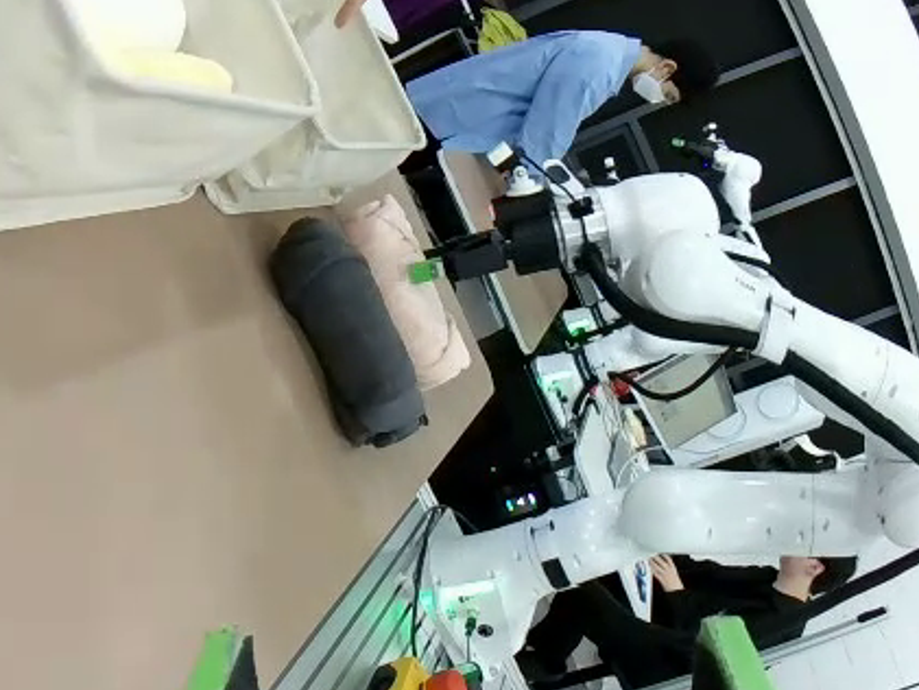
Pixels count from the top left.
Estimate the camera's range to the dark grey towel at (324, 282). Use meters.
approximately 0.657m
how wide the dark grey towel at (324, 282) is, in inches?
approximately 2.8in
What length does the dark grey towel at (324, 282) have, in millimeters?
approximately 209mm
